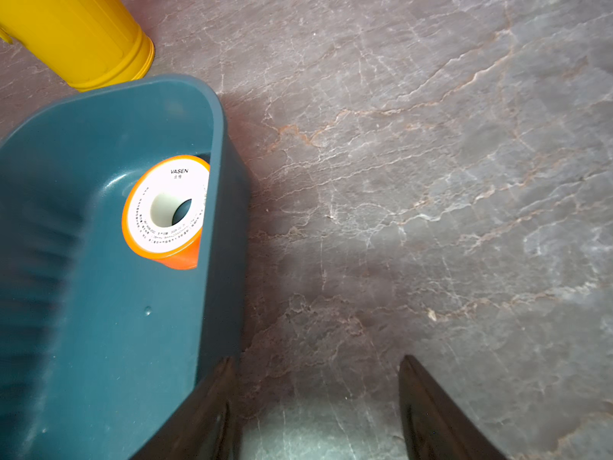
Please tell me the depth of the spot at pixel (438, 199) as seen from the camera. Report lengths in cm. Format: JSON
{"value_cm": 16.3}
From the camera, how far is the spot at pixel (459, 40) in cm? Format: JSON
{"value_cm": 19.9}
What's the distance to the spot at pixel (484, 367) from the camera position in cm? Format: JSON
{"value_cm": 13.0}
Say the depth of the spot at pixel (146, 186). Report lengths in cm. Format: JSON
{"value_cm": 18.1}
